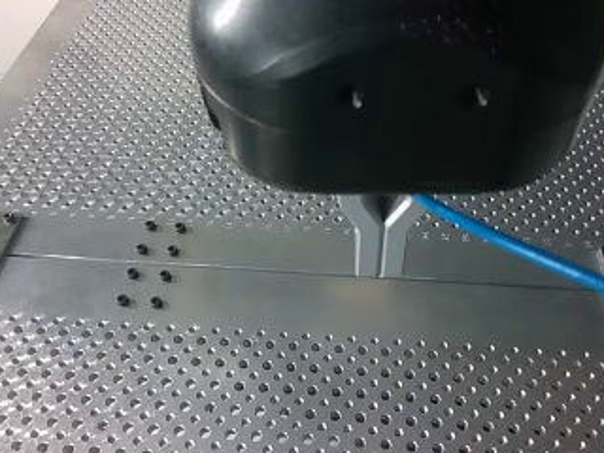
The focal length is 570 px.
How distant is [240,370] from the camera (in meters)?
0.48

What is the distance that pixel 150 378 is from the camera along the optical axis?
0.48m

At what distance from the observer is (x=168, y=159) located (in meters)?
0.65

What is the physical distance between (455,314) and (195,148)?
347 millimetres

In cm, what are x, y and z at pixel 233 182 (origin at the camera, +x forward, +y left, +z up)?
(62.8, 7.4, 4.8)

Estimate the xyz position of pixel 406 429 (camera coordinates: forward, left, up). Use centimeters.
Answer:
(44.1, -8.2, -15.9)

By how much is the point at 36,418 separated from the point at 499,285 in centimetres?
40.9

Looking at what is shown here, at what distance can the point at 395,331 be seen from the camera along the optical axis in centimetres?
49.8

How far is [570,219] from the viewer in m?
0.58

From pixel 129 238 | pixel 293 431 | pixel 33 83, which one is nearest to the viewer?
pixel 293 431

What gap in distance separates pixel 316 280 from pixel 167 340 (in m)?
0.14

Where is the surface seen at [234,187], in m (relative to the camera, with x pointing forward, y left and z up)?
(0.622, 0.072, 0.041)

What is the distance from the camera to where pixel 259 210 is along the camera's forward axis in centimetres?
59.9

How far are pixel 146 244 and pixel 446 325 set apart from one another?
0.30 m

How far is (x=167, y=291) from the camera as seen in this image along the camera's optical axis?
535 mm

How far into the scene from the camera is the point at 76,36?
2.699 feet

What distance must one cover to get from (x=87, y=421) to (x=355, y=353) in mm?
219

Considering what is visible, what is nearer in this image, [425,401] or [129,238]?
[425,401]

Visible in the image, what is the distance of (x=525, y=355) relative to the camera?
47.8 centimetres

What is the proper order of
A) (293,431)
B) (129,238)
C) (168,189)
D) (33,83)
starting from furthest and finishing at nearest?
(33,83)
(168,189)
(129,238)
(293,431)

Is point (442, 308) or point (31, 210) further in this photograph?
point (31, 210)

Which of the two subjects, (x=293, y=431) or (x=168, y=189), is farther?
(x=168, y=189)

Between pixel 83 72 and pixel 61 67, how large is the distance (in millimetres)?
35
